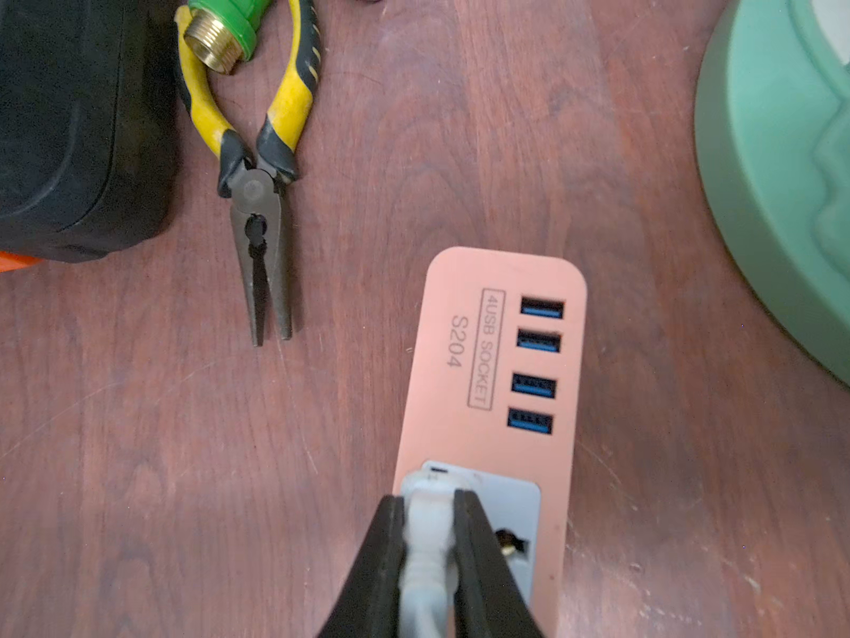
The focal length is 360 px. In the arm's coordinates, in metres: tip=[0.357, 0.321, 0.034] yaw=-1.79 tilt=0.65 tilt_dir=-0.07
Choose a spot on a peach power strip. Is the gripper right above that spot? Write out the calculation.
Peach power strip: at (488, 426)
Where the gripper would land: (435, 518)
Error right in the picture ≈ 0.014 m
Error up in the picture ≈ 0.023 m
Picture right, in the arm's axes = (cos(yaw), sin(yaw)) = (cos(-1.79), sin(-1.79)) = (-0.217, -0.976)
Picture up, in the arm's axes = (-sin(yaw), cos(yaw)) = (0.976, -0.217)
Move = error right × picture right + error up × picture up = 0.014 × (-0.217, -0.976) + 0.023 × (0.976, -0.217) = (0.019, -0.019) m
New position = tip + move = (0.357, 0.321) + (0.019, -0.019) = (0.376, 0.302) m
Length of the move = √(0.019² + (-0.019)²) = 0.027 m
Lined up (within 0.02 m)? 0.027 ≥ 0.02, so no
